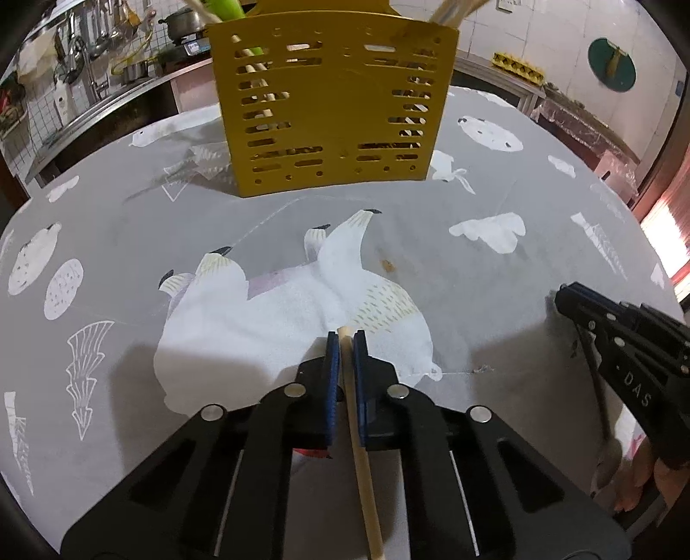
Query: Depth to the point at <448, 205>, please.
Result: 18.8 centimeters
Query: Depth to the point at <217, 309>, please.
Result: 13.3 centimeters
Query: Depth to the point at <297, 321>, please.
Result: 13.2 centimeters
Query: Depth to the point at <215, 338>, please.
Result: 12.4 centimeters
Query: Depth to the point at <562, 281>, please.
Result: 15.5 centimeters
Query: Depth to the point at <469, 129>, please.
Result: 27.6 centimeters
